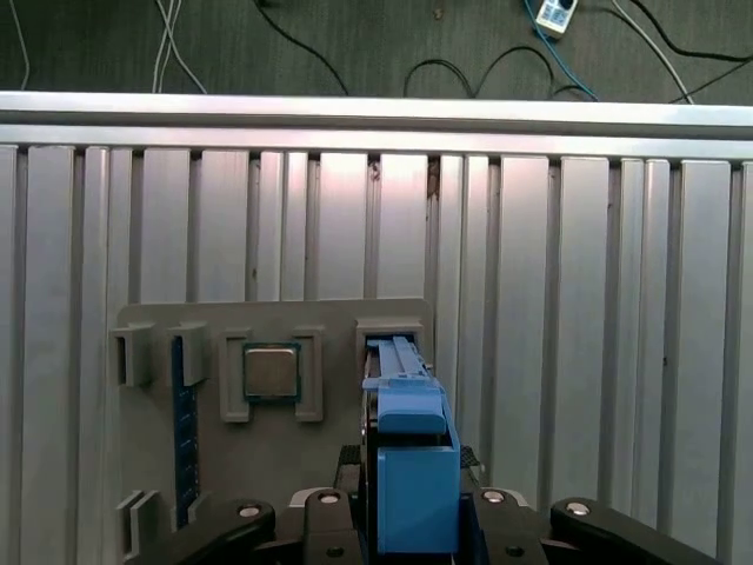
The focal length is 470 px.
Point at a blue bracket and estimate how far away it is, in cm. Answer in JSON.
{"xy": [417, 476], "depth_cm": 11.8}
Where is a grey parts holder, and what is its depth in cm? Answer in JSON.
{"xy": [262, 450], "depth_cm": 30.4}
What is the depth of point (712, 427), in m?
0.307
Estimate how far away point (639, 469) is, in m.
0.308
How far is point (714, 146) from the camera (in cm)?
30.4
